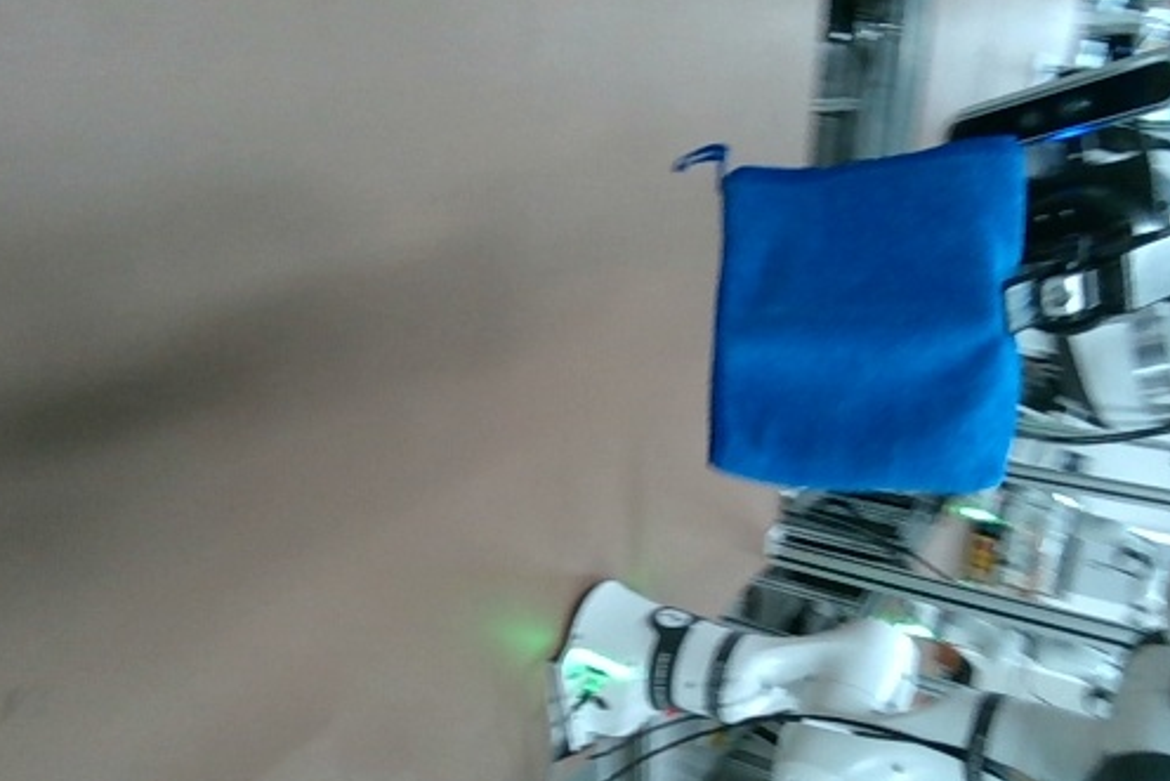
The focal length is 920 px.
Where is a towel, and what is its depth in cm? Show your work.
Location: (869, 314)
Edges: (861, 492), (873, 159)
Size in the image = sqrt((873 - 861)^2 + (492 - 159)^2) = 333 px
Actual size ≈ 12.7 cm
Depth = focal length * actual size / size in the image = 920 * 12.7 / 333 = 35.1 cm
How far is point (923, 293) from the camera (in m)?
0.323
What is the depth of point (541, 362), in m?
0.959
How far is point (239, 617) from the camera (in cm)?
69.4
